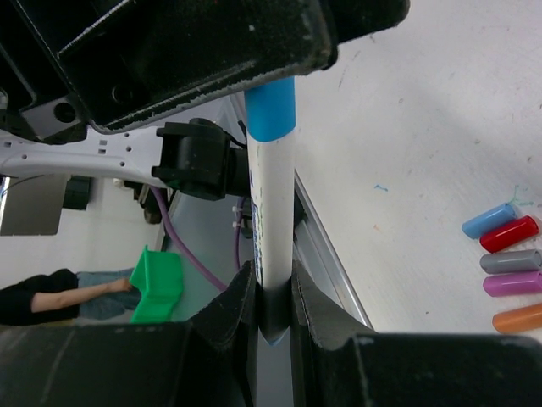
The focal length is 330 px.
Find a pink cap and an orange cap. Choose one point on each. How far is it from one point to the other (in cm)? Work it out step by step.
Pink cap: pixel (520, 283), depth: about 19.3 cm
Orange cap: pixel (514, 321), depth: about 19.3 cm
Offset across the image: about 2.3 cm
Depth offset = 19.3 - 19.3 = 0.0 cm
Distance = sqrt(offset across the image^2 + depth offset^2) = sqrt(2.3^2 + 0.0^2) = 2.3 cm
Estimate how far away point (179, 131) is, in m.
0.37
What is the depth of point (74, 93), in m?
0.09
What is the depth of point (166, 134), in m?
0.37
